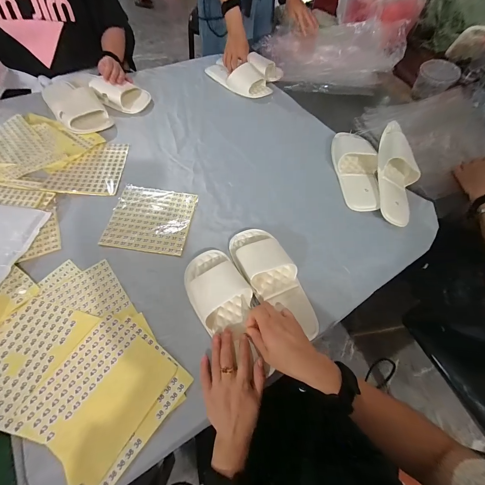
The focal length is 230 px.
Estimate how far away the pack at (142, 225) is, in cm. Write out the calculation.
Edges: (98, 243), (197, 196)
Physical span across the view ≈ 23.8 cm
Span in pixels = √((197 - 98)² + (243 - 196)²) = 110 px
Depth = focal length · physical span / span in pixels = 230 · 23.8 / 110 = 49.8 cm
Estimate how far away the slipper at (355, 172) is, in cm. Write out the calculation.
Edges: (352, 133), (357, 211)
Physical span across the view ≈ 20.1 cm
Span in pixels = √((357 - 352)² + (211 - 133)²) = 78 px
Depth = focal length · physical span / span in pixels = 230 · 20.1 / 78 = 59.3 cm
